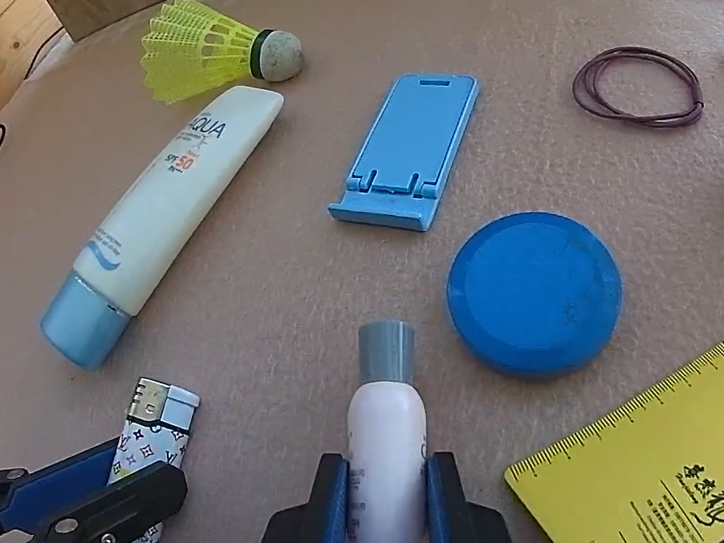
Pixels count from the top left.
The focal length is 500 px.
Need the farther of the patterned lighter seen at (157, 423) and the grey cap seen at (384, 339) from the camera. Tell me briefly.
the patterned lighter
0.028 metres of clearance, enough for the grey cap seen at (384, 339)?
Yes
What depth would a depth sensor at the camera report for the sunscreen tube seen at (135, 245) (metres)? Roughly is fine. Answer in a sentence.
I'd estimate 0.17 metres.
